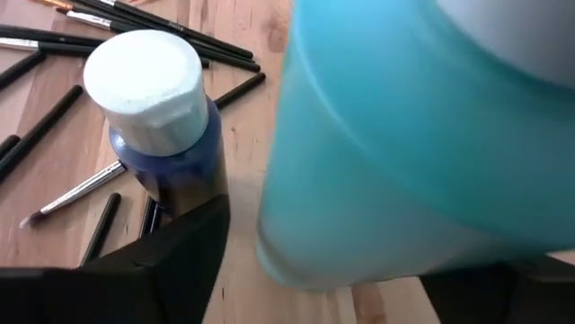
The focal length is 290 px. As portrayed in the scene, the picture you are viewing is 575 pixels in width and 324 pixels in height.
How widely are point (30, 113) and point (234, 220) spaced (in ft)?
0.436

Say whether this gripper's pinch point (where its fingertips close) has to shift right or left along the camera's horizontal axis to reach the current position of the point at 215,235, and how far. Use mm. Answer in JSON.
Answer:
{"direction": "left", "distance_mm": 33}

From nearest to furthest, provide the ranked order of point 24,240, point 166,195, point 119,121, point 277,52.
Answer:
point 119,121
point 166,195
point 24,240
point 277,52

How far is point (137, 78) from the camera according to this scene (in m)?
0.071

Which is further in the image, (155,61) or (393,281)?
(393,281)

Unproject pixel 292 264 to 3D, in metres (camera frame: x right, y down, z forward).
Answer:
(0.001, 0.038, 0.110)

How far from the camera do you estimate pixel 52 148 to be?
15.9 cm

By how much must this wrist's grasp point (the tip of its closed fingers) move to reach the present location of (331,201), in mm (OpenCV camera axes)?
(-1, -11, -45)

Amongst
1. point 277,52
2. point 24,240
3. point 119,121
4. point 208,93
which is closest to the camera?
point 119,121

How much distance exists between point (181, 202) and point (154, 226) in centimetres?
4.7

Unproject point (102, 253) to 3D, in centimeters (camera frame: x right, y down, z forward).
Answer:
(-9.1, 4.3, 14.0)

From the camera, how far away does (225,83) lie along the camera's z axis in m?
0.195

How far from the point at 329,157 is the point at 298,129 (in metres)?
0.010

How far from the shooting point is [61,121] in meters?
0.166

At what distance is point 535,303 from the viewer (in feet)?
0.177

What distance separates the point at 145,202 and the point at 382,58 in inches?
5.80

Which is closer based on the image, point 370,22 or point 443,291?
point 370,22

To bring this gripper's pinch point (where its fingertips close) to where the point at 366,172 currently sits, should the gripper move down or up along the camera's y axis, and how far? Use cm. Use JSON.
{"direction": "up", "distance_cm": 1.8}

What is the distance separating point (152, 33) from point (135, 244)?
2.14 inches

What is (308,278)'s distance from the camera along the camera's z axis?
0.116 m

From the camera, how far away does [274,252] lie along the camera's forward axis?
119 millimetres

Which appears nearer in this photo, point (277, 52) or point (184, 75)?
point (184, 75)

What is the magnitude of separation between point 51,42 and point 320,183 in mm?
214

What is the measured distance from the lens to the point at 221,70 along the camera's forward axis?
0.198m

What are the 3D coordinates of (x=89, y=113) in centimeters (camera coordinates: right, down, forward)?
(-11.9, -3.0, 17.1)

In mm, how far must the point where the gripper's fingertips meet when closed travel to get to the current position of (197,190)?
45

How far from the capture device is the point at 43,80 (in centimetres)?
17.6
